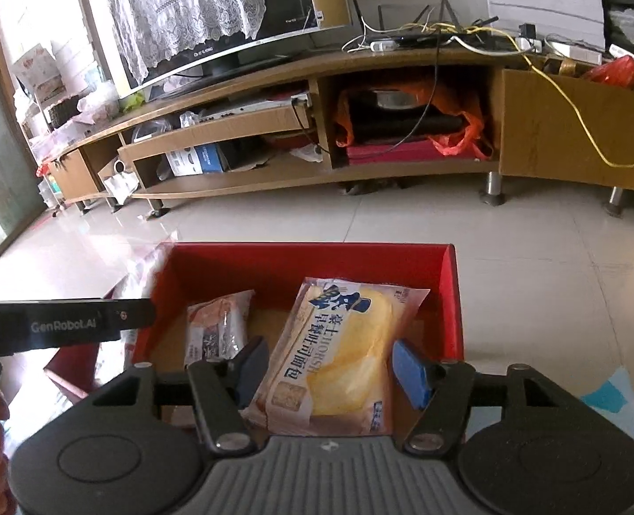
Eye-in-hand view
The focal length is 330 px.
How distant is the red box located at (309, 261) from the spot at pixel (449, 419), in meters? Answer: 0.211 m
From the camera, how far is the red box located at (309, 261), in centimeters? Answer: 26.7 cm
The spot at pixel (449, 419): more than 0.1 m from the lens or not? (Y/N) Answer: N
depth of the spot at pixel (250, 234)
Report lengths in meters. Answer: 0.864 m
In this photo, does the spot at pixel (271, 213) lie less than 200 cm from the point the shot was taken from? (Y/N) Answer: Y
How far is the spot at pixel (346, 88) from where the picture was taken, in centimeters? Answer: 68.9 cm
